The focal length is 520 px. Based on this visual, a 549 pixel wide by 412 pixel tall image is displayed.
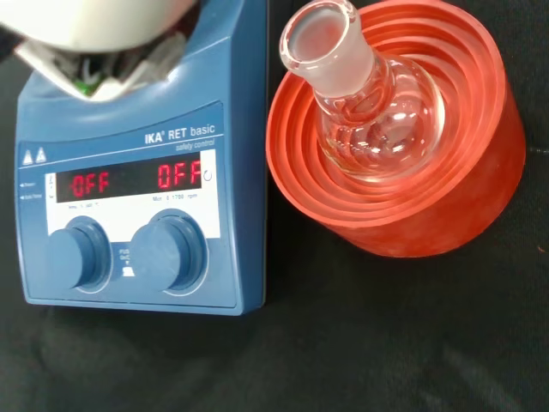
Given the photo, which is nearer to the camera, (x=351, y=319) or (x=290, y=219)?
(x=351, y=319)

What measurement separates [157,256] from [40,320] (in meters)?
0.147

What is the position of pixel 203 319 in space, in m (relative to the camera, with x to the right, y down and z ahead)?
(-0.037, 0.058, 0.268)

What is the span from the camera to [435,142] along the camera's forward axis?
196mm

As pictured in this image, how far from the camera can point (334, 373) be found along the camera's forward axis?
223 millimetres

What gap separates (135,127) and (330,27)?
5.05 inches

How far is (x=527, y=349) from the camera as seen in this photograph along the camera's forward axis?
188 millimetres

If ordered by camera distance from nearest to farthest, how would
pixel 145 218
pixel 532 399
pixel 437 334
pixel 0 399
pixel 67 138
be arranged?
pixel 532 399 → pixel 437 334 → pixel 145 218 → pixel 67 138 → pixel 0 399

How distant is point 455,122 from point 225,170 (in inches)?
3.81

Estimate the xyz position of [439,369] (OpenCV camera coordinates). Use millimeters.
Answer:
(62, 62, 202)

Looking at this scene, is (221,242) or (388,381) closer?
(388,381)

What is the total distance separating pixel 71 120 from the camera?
0.932 feet

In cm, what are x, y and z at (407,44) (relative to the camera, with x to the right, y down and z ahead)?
(5.3, -6.5, 21.1)

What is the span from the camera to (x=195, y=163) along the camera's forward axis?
0.238 metres

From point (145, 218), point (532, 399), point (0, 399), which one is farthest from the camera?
point (0, 399)

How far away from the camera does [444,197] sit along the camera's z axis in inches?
6.85

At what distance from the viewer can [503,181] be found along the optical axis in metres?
0.196

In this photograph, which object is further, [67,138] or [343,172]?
[67,138]

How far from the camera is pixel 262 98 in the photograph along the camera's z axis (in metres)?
0.248

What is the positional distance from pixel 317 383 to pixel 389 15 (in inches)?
6.10

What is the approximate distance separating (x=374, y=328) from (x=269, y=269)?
6.1 cm

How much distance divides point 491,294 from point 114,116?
19.4cm

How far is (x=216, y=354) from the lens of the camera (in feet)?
0.843
